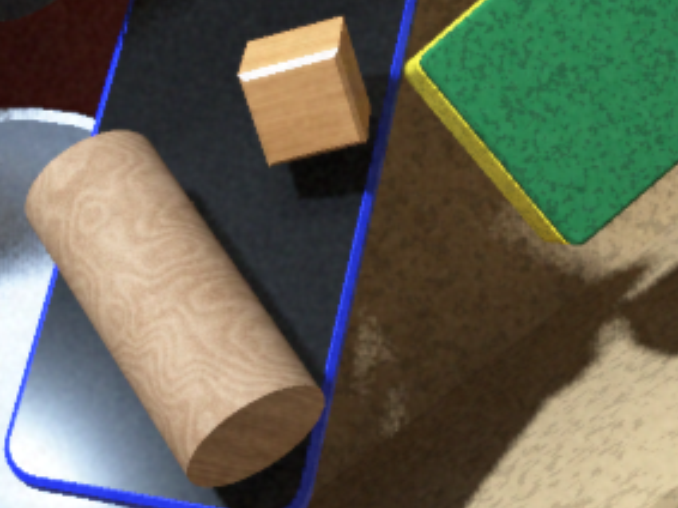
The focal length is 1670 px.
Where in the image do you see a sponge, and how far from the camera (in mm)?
(636, 29), 400 mm

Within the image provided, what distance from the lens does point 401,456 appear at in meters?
0.530

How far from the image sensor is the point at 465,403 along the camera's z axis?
539 mm

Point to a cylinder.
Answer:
(173, 310)

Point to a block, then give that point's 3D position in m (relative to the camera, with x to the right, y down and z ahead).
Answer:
[305,92], at (-0.008, -0.037, 0.385)

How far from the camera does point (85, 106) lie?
50.5 cm

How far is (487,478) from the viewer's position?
1.470 ft
